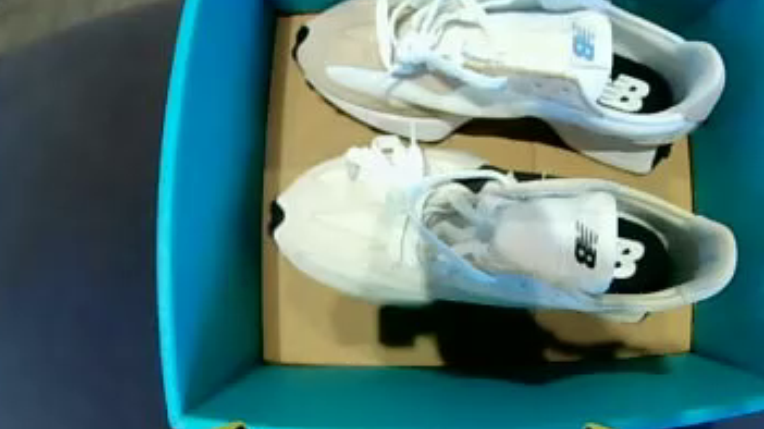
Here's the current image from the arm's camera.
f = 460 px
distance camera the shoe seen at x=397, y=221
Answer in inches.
Roughly 10 inches
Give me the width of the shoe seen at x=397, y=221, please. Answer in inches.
Roughly 3 inches
